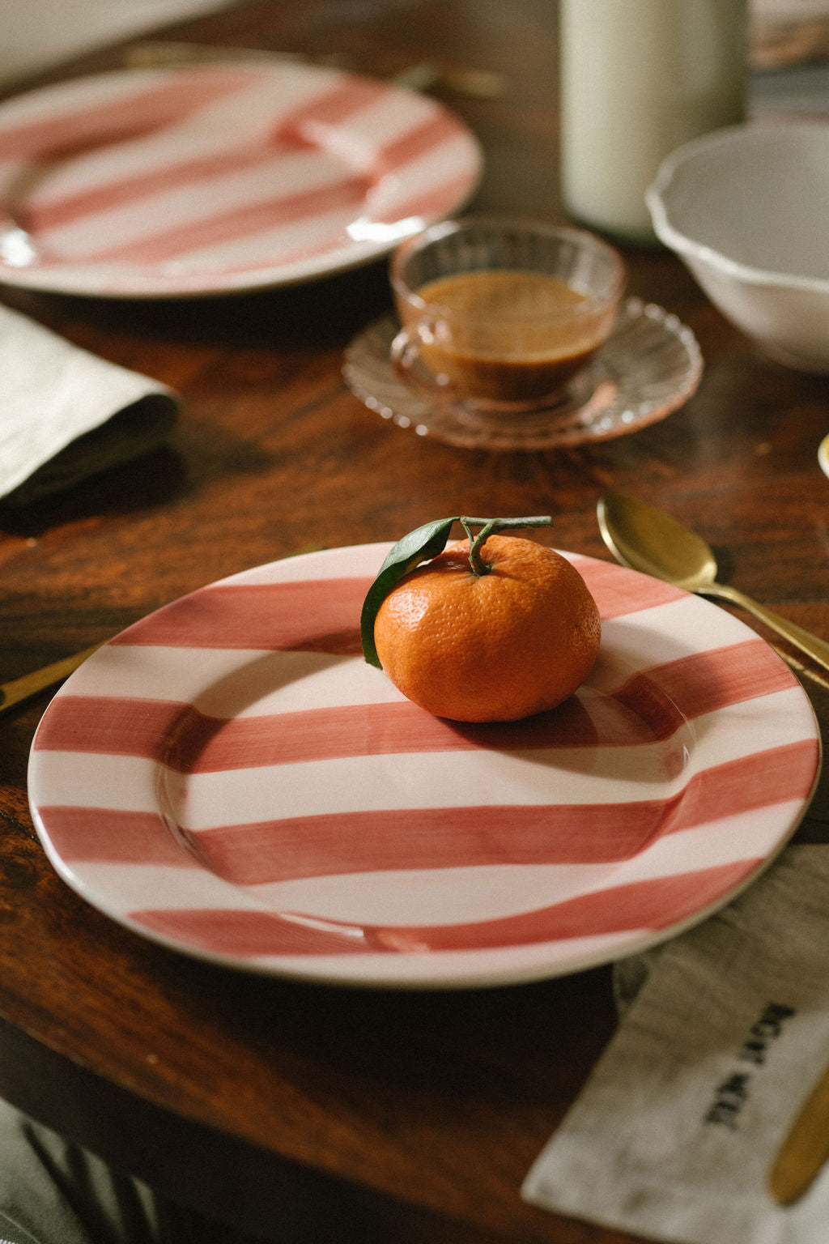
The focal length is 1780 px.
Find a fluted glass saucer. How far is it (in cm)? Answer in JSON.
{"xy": [584, 404], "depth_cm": 70.5}
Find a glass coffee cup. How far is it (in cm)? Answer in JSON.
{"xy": [503, 311], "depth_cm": 72.1}
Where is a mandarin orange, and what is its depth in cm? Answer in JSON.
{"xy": [489, 632], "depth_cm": 50.1}
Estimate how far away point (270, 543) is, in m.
0.63
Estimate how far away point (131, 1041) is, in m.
0.45
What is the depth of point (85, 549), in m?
0.63
